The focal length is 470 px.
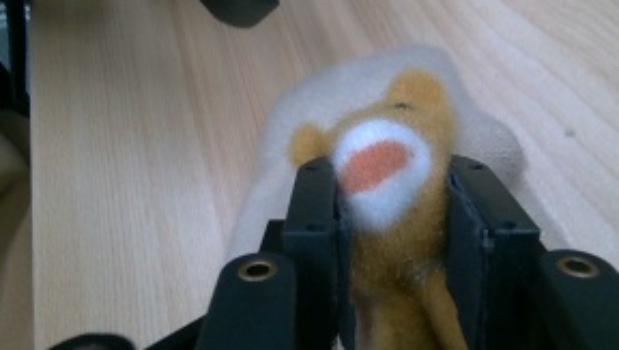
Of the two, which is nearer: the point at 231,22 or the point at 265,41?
the point at 231,22

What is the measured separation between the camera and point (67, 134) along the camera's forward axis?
24.1 cm

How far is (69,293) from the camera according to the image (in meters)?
0.203

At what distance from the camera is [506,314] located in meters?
0.069

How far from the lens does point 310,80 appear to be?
8.51 inches

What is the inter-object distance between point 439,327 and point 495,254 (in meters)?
0.022

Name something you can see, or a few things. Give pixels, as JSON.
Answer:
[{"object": "plush toy", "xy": [402, 226]}]

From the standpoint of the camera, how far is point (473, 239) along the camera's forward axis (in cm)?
7.1

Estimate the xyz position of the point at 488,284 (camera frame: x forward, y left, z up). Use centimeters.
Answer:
(6.8, -2.7, -1.6)

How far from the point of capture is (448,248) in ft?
0.272

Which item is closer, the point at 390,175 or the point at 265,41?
the point at 390,175

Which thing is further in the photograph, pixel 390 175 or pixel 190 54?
pixel 190 54

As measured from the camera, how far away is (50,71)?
26.3cm

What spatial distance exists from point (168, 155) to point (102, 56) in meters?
0.081

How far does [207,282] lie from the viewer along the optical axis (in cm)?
19.2

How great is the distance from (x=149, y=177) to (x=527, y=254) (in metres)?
0.186

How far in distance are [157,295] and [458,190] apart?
0.151 m

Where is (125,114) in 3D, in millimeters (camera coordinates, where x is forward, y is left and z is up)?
(239, 90, 30)
